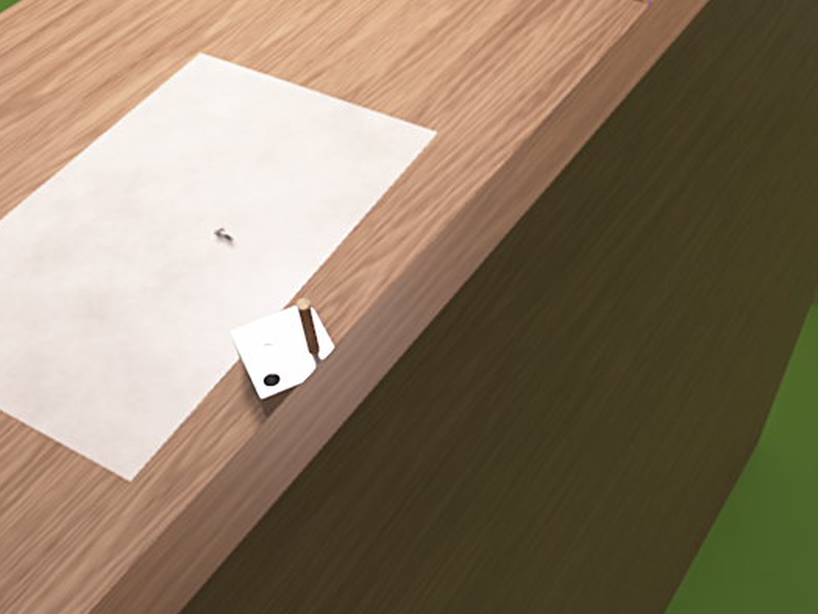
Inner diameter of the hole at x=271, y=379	1.8 cm
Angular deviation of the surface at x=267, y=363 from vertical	90 deg
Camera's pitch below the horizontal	49 deg
